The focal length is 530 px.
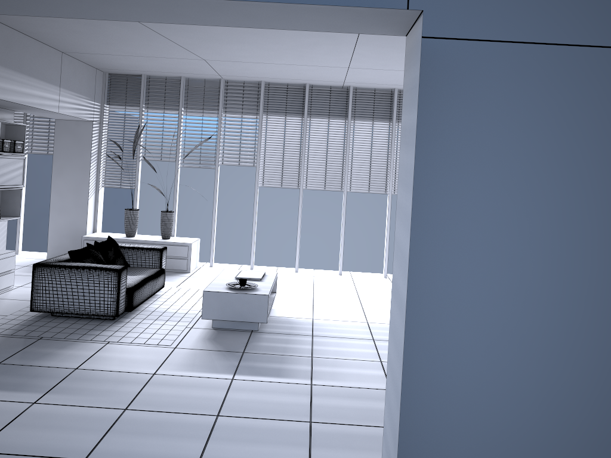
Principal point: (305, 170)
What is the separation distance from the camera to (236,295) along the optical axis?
17.0ft

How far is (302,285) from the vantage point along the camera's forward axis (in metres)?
7.48

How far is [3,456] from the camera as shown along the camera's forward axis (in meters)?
2.81

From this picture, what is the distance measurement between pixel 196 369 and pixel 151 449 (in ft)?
3.98

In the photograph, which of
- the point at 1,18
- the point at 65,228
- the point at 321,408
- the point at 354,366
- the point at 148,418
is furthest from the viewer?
the point at 65,228

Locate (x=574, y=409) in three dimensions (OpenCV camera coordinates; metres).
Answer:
(1.15, 1.03, 2.25)

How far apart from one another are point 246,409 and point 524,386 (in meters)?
1.96

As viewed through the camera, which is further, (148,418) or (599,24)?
(148,418)

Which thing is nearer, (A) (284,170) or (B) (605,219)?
(B) (605,219)

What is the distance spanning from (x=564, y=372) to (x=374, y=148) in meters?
6.43

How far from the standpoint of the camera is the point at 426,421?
2263 mm

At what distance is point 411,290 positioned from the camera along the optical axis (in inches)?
89.2

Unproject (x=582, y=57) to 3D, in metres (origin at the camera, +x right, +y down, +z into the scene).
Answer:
(1.19, -0.49, 2.26)

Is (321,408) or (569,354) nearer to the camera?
(569,354)

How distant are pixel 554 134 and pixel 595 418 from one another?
1.23 m

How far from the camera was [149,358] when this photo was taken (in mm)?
4339

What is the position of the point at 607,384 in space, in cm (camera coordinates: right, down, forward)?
(129, 92, 225)

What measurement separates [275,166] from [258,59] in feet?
7.19

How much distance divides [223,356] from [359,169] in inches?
184

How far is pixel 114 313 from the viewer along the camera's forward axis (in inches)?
204

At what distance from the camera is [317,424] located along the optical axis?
336 centimetres

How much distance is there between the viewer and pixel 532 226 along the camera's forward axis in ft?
7.41

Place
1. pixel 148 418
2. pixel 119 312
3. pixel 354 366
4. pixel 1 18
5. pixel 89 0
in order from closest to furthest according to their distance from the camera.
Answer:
1. pixel 89 0
2. pixel 148 418
3. pixel 354 366
4. pixel 119 312
5. pixel 1 18
